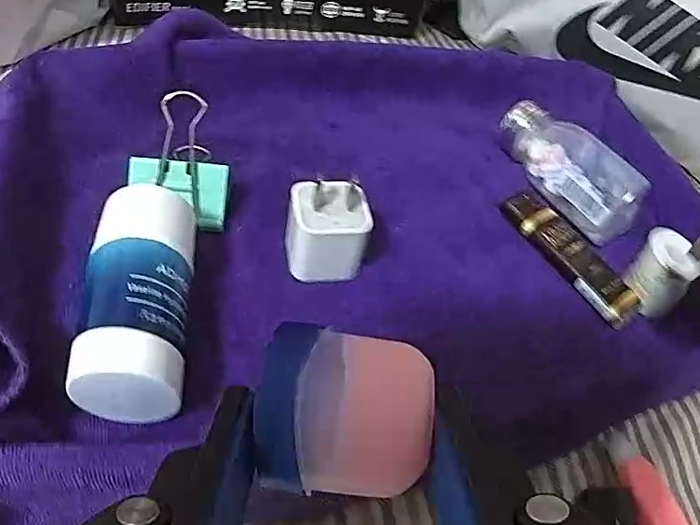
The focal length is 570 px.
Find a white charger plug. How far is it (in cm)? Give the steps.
Pixel: (331, 230)
Edge pixels: (325, 283), (332, 180)
Span in the image = √((332 - 325)² + (283 - 180)²) = 103 px
True span ≈ 3.9 cm
Depth = focal length · true span / span in the image = 570 · 3.9 / 103 = 21.6 cm
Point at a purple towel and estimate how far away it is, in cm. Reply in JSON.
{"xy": [421, 130], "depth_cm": 30.2}
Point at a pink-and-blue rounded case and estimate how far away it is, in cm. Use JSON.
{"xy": [354, 417], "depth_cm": 10.8}
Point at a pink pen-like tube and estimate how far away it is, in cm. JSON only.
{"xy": [651, 493], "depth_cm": 17.4}
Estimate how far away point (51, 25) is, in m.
0.30
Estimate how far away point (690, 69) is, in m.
0.29
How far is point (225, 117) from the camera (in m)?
0.28
